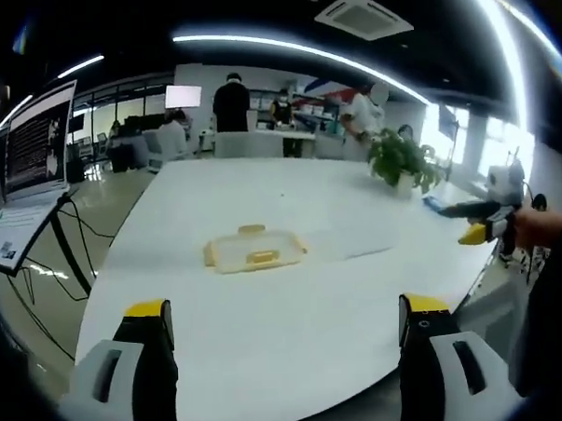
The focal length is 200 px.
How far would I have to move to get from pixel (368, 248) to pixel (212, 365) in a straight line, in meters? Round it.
approx. 0.40 meters

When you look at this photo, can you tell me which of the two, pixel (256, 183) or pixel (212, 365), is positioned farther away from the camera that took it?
pixel (256, 183)

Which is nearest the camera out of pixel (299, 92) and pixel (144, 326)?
pixel (144, 326)

